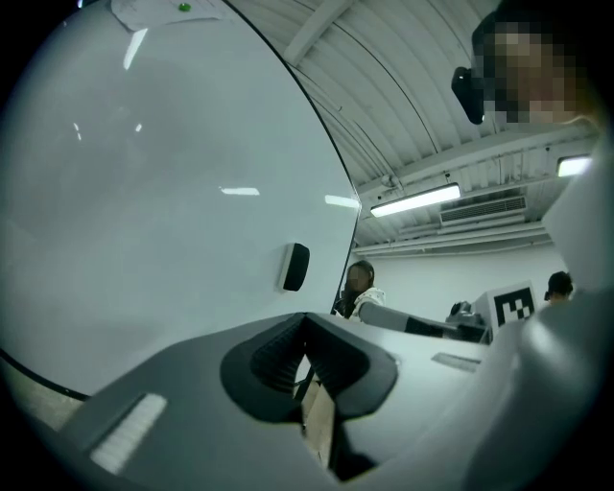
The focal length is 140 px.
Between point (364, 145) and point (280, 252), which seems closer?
point (280, 252)

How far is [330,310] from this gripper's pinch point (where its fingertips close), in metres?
0.485

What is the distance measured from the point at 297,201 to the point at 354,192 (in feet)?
1.284

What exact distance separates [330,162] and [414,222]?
232.2 cm

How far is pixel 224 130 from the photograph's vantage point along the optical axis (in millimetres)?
183

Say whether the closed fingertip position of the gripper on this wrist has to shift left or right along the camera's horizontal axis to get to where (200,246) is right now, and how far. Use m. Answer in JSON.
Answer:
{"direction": "left", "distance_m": 0.163}

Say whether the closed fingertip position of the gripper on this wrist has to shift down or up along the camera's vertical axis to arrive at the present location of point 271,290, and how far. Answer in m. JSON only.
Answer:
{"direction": "down", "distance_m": 0.046}

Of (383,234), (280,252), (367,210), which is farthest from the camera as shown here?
(383,234)

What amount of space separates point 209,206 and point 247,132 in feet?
0.508

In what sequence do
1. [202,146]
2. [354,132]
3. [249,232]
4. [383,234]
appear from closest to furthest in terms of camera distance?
1. [202,146]
2. [249,232]
3. [354,132]
4. [383,234]

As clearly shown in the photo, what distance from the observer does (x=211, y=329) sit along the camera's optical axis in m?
0.202

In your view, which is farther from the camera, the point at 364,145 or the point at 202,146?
the point at 364,145

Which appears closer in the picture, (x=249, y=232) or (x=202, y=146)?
(x=202, y=146)

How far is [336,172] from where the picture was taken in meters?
0.476

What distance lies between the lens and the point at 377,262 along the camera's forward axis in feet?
9.089

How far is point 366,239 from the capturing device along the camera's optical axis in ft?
10.012

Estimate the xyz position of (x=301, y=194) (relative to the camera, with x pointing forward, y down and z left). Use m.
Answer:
(0.350, -0.126, 0.012)

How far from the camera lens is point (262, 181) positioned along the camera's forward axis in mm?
258

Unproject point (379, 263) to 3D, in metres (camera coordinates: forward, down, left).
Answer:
(2.726, 0.376, -1.469)

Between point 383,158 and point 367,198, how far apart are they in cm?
87.2

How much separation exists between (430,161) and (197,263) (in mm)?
1902

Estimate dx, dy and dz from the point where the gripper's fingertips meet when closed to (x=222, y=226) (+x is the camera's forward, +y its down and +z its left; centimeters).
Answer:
(9.9, -8.2, 14.1)

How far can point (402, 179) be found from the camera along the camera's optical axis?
1.355 meters

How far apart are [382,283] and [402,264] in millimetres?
519

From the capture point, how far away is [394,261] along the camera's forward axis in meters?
2.493

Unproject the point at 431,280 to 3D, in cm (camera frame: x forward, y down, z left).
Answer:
(187.2, 57.8, -200.5)

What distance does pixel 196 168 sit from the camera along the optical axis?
16.3 cm
